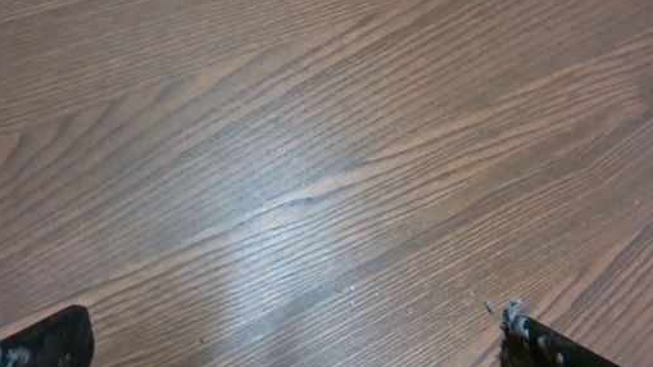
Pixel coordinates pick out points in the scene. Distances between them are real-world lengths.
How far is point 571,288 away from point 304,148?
25.2cm

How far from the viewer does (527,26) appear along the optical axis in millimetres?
423

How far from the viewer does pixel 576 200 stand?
381 millimetres

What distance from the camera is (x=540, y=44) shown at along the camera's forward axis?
1.380 ft

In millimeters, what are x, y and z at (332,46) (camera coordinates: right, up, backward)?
(5, 119, -363)

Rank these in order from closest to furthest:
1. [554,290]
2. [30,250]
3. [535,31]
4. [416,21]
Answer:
[30,250] < [554,290] < [416,21] < [535,31]

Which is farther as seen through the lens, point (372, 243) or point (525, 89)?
point (525, 89)

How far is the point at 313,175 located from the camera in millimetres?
328

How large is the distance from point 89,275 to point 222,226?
94mm

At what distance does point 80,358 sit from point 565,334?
366 millimetres

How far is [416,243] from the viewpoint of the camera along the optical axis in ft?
1.10

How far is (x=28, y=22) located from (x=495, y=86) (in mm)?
396

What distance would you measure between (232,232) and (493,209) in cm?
21.7

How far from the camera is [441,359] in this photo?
0.32m

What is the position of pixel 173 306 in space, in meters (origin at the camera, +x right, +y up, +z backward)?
(-0.105, -0.084, -0.279)

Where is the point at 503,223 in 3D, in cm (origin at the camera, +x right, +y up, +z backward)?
(14.8, -3.4, -35.8)

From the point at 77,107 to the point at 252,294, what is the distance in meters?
0.19

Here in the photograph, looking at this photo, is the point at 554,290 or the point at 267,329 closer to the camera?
the point at 267,329

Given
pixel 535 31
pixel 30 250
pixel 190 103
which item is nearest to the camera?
pixel 30 250

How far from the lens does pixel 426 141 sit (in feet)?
1.18

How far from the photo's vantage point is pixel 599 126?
0.41 metres

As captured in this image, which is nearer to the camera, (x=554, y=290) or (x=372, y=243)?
(x=372, y=243)

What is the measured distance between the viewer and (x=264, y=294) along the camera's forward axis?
29.6 cm
